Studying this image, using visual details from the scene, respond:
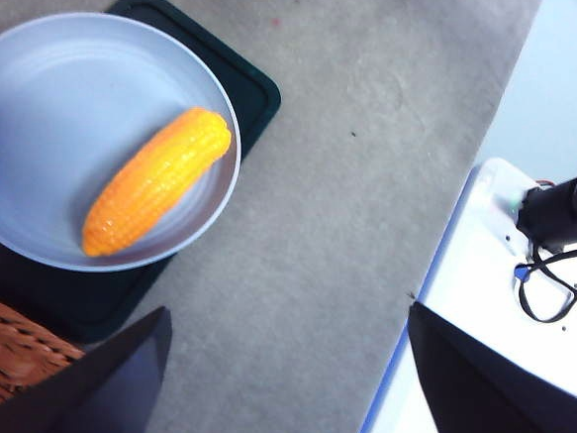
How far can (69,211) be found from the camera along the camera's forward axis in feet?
1.09

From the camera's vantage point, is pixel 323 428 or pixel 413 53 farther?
pixel 413 53

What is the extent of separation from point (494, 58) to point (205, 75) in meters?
0.36

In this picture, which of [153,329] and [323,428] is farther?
[323,428]

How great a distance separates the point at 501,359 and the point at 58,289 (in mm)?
312

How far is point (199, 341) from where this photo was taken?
0.35 metres

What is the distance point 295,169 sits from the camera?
0.41 metres

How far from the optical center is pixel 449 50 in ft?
1.70

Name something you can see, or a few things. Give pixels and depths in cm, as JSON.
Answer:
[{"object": "corn", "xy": [157, 178], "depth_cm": 31.8}]

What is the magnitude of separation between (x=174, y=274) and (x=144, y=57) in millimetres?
181

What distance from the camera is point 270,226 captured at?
0.39 meters

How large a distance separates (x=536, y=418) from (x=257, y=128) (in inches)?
14.20

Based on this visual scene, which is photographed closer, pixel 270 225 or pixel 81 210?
pixel 81 210

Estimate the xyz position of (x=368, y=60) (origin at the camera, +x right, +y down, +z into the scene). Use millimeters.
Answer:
(85, -165, 474)

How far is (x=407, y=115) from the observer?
1.550 feet

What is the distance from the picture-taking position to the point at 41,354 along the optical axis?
0.870ft

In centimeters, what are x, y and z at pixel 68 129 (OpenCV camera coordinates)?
(-16.9, -6.7, 34.8)

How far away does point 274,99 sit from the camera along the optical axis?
0.42 metres
